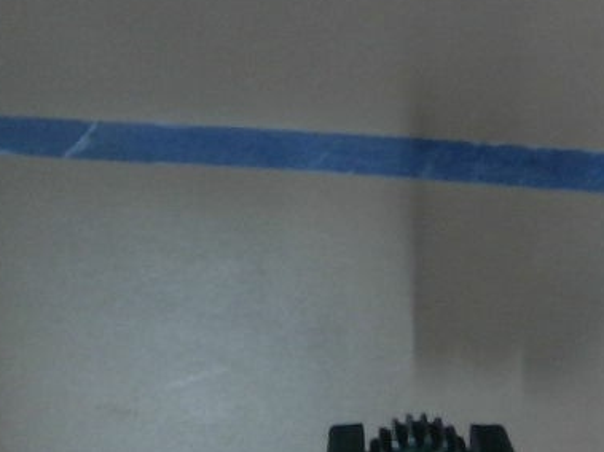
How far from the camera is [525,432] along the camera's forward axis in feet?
0.61

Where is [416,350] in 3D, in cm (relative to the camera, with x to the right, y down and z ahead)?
(2.9, 3.2, 18.7)

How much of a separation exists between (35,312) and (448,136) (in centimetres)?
11.8

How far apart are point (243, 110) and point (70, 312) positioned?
0.07 meters

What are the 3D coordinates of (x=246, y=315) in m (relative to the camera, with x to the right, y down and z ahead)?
(-0.014, 0.023, 0.194)

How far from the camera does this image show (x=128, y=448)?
0.680 ft

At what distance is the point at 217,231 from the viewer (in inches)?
7.51

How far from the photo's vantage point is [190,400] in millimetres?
201

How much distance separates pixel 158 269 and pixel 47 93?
5.3 centimetres

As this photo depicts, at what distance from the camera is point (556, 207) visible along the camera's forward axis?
174 millimetres

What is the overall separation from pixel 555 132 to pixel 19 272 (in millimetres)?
142

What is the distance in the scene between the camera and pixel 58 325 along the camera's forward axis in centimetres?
20.4

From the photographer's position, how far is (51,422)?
21.0 cm

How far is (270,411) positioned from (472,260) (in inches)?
2.62

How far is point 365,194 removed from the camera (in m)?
0.18

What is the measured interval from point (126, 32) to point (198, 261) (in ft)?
0.20

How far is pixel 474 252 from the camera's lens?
0.18 meters

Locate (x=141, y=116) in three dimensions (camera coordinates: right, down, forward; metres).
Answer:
(-0.040, -0.027, 0.189)

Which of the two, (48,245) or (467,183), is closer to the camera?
(467,183)

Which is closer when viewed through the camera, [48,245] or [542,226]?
[542,226]
